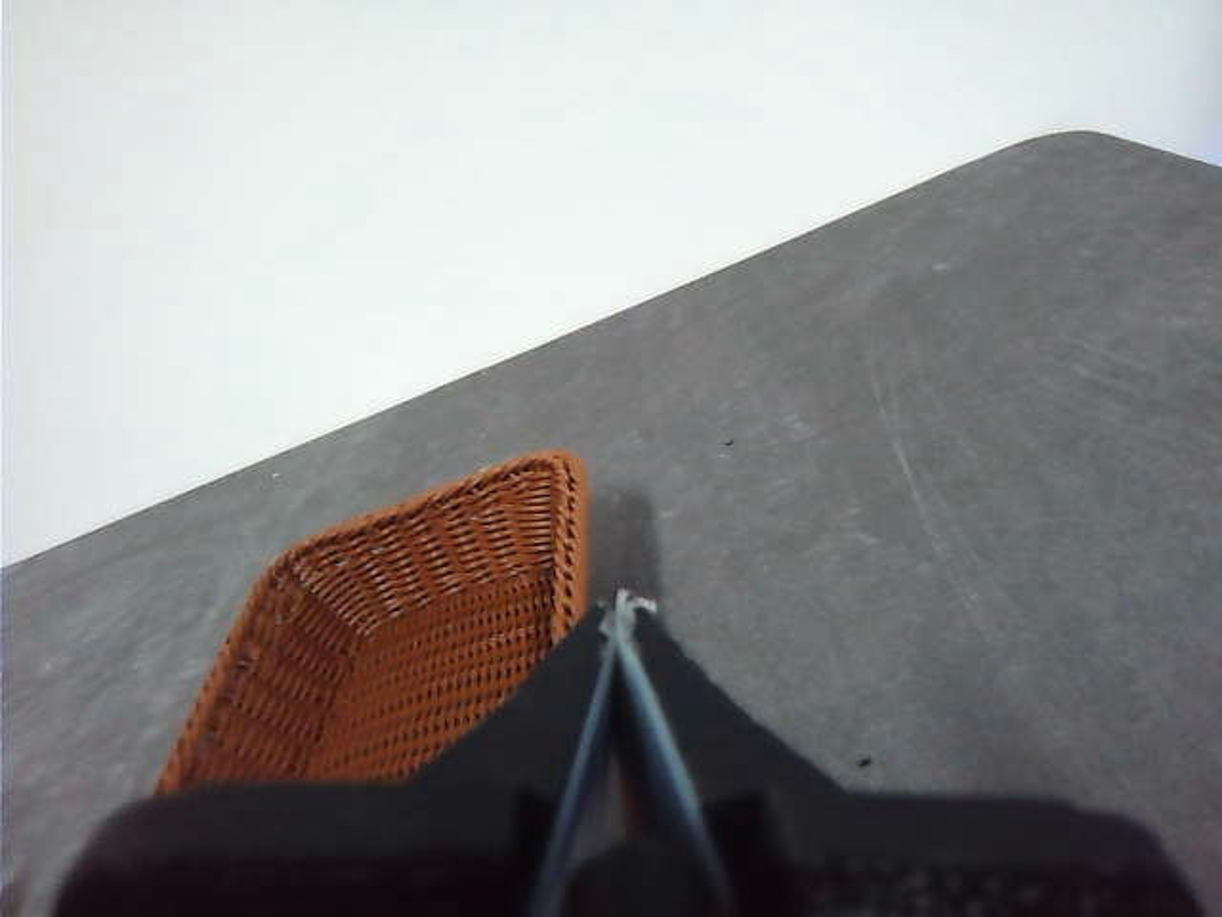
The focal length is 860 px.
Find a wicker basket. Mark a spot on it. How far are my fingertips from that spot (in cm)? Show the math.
Where the fingertips would meet: at (625, 622), depth ~ 13.4 cm
Wicker basket: at (392, 629), depth ~ 47.4 cm
Forward = object depth - fingertip depth = 47.4 - 13.4 = 34.0 cm
Right of the fingertips ~ -12.9 cm
Down from the fingertips ~ 7.0 cm
Straight-line distance = sqrt(forward**2 + right**2 + down**2) = sqrt(34.0**2 + (-12.9)**2 + 7.0**2) = 37.0 cm
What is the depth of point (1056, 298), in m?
0.518
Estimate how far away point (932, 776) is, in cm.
30.3
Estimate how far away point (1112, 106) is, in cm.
71.7
